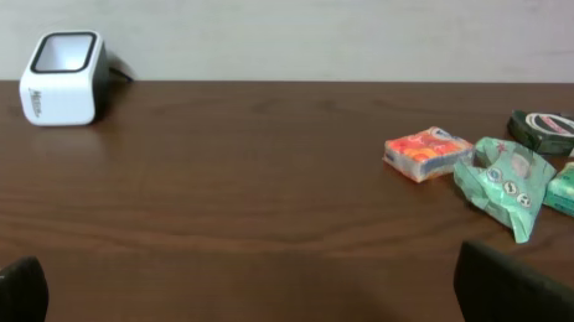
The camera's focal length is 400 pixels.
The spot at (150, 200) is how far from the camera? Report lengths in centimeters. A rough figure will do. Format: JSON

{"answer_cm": 37}

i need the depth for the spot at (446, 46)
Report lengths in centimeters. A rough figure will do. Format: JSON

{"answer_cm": 60}

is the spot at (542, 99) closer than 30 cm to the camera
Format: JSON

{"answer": false}

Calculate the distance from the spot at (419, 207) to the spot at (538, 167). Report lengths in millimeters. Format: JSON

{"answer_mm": 117}

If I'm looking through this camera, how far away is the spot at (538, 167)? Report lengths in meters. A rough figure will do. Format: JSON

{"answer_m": 0.40}

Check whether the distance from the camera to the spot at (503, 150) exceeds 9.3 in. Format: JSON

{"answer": true}

